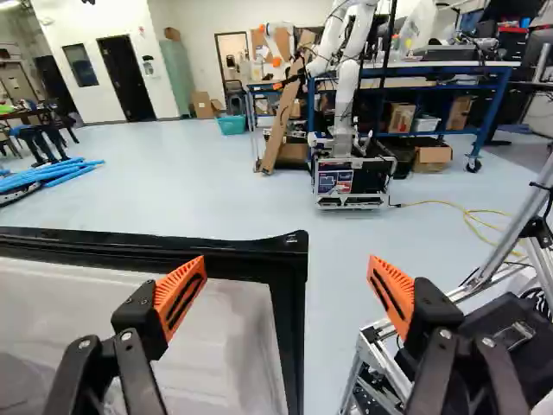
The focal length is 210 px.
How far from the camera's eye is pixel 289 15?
15.918 ft

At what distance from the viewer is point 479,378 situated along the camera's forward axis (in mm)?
97

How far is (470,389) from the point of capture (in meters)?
0.098

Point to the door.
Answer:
(233,346)

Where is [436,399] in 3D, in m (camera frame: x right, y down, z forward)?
(0.059, 0.071, 0.077)

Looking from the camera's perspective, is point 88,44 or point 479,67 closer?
point 479,67

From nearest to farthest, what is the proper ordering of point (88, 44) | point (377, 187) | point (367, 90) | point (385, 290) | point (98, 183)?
point (385, 290), point (377, 187), point (367, 90), point (98, 183), point (88, 44)

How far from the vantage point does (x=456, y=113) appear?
204.4cm

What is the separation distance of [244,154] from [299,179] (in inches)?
47.70

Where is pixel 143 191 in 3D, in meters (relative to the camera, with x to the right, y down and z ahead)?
(-1.489, -0.258, 2.159)

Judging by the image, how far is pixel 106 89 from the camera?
16.969ft

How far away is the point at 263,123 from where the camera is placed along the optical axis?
4370 mm

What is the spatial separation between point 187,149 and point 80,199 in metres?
1.690

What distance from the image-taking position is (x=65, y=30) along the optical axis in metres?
4.453

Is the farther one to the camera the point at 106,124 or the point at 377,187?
the point at 106,124

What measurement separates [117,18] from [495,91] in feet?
23.321

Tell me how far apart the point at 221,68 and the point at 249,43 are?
95.9 centimetres

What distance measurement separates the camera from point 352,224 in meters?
1.561
